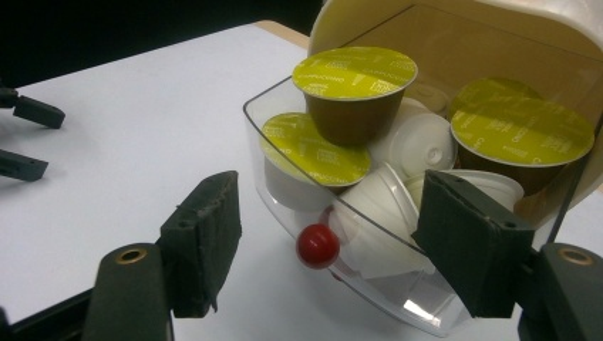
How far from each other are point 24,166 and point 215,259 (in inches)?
11.92

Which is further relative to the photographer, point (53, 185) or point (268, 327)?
point (53, 185)

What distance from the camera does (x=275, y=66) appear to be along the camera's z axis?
0.49m

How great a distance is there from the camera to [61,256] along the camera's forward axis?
0.24 metres

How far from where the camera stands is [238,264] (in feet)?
0.82

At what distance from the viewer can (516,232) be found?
66mm

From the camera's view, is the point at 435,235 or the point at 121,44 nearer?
the point at 435,235

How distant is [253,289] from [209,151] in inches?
6.52

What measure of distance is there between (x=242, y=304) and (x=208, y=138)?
0.645 feet

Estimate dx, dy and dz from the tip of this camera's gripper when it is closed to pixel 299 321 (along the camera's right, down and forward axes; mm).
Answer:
(-10, 104, 112)

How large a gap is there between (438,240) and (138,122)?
369 millimetres

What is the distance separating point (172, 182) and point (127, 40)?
58.8 centimetres

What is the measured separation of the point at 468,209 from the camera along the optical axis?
75mm

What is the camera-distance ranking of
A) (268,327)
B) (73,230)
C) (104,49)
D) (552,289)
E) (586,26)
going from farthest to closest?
(104,49), (73,230), (268,327), (586,26), (552,289)

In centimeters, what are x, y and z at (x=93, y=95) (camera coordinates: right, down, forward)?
(-26.6, -9.5, 39.3)

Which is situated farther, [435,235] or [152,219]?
[152,219]

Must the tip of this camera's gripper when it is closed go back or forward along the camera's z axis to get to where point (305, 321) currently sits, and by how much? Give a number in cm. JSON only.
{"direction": "forward", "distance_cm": 11.3}

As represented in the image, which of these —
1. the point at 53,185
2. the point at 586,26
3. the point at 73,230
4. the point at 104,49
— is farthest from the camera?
the point at 104,49

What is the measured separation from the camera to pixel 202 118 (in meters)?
0.38

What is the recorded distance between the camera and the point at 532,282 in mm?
64

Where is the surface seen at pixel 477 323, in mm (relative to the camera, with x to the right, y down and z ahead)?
(136, 118, 236)

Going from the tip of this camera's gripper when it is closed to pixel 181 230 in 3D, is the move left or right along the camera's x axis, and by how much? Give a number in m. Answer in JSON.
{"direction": "left", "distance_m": 0.035}

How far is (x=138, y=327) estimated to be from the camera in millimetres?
47

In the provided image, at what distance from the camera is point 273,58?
506 millimetres

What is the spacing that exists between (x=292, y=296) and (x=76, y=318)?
194 millimetres

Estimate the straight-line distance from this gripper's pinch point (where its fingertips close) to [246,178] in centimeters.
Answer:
21.5

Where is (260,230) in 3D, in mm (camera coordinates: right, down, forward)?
(-36, 54, 276)
